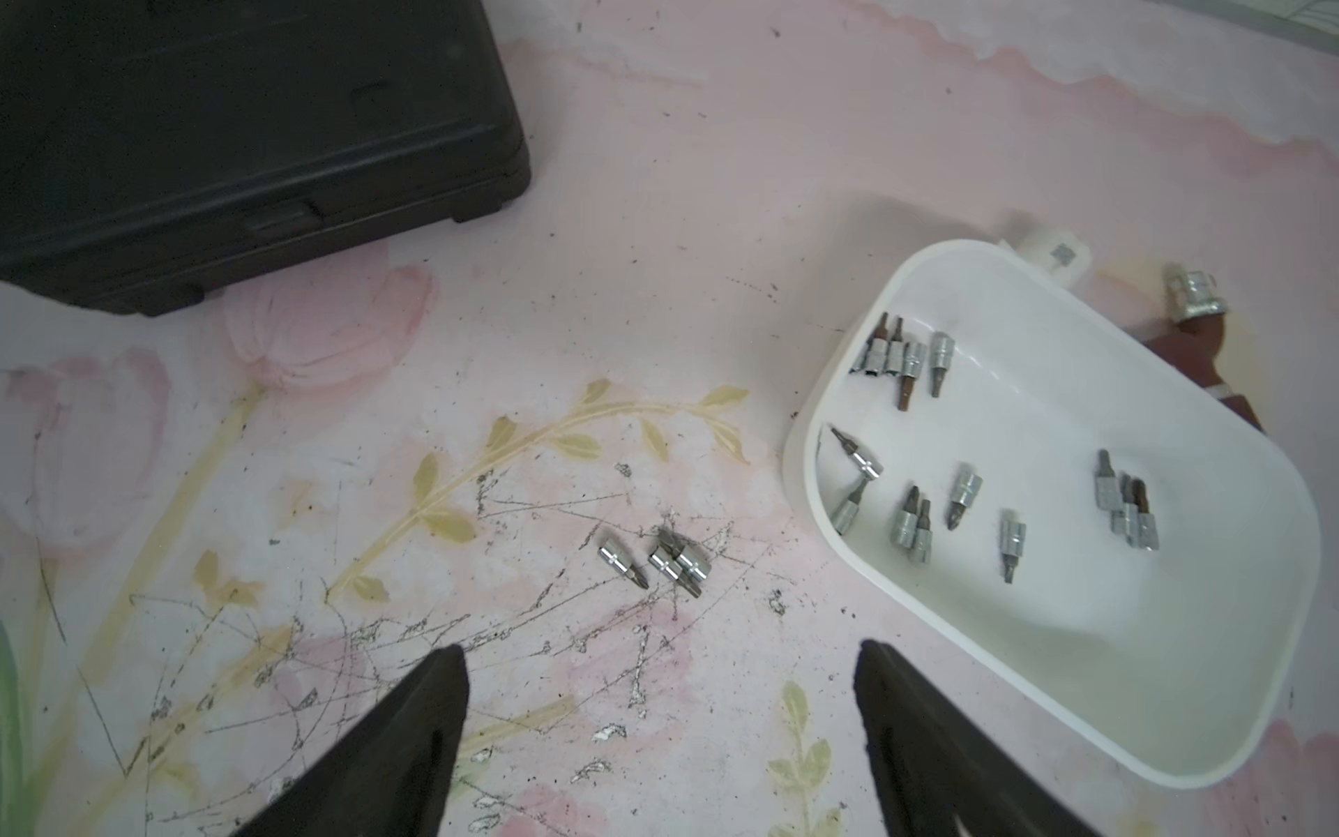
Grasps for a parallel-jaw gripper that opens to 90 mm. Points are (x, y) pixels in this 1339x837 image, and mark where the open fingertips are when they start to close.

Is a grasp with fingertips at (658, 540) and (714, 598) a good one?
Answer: No

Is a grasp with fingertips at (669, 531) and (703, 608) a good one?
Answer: No

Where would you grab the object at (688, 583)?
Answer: [[656, 598], [699, 529]]

